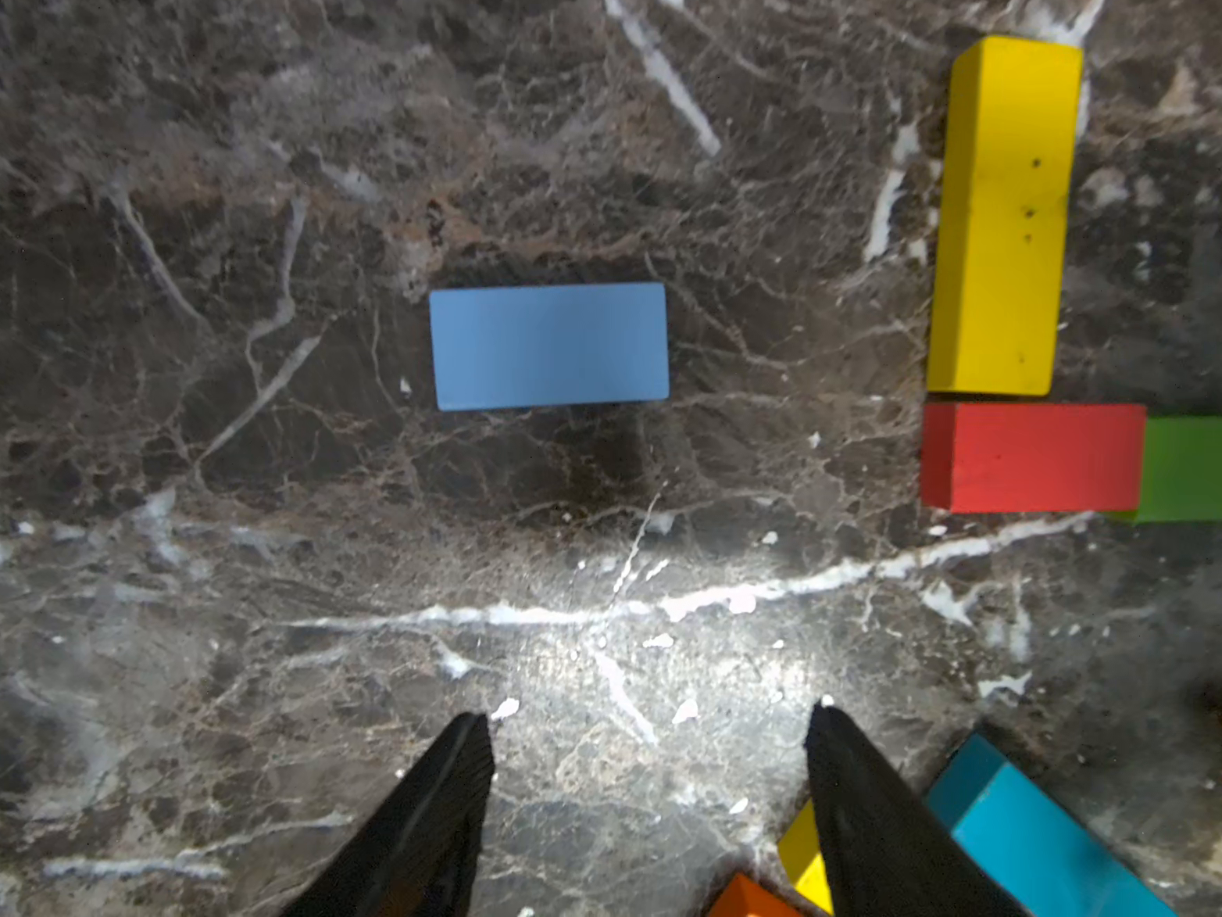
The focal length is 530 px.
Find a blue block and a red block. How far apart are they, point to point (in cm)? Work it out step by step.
Blue block: pixel (557, 345), depth ≈ 13.6 cm
Red block: pixel (1005, 456), depth ≈ 14.9 cm
Gap across the image ≈ 12.8 cm
Depth gap = 14.9 − 13.6 = 1.3 cm
Straight-line distance = √(gap across the image² + depth gap²) = √(12.8² + 1.3²) = 12.9 cm
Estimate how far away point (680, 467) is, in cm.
15.7
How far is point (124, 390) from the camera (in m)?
0.140
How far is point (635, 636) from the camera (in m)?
0.159
